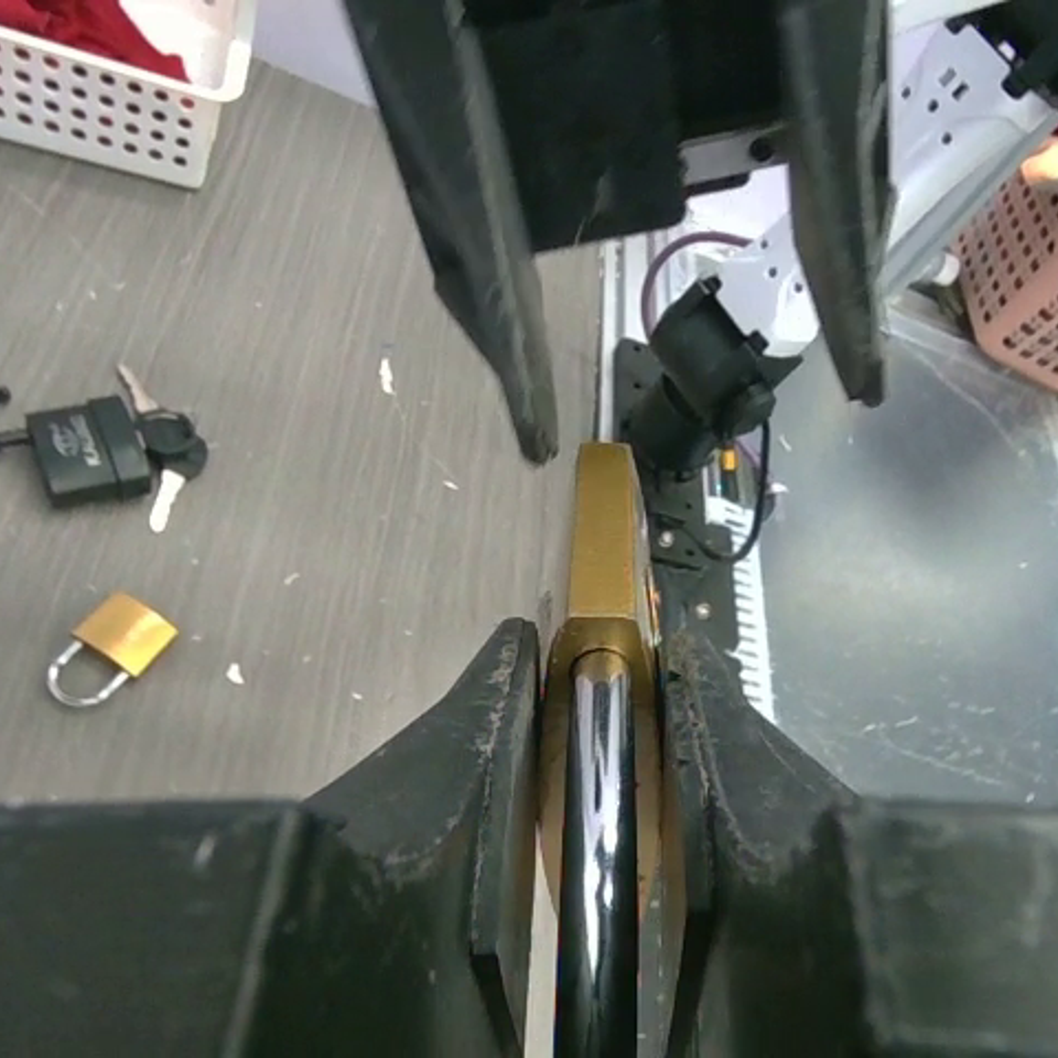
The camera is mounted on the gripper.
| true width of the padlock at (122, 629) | 0.03 m |
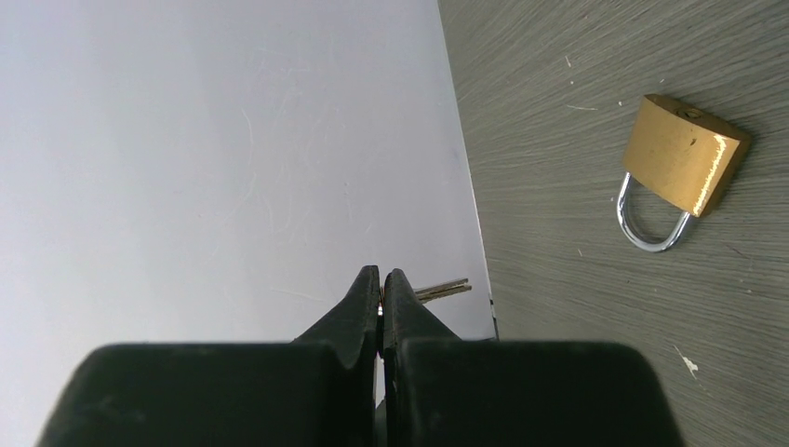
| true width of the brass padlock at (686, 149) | 0.06 m |
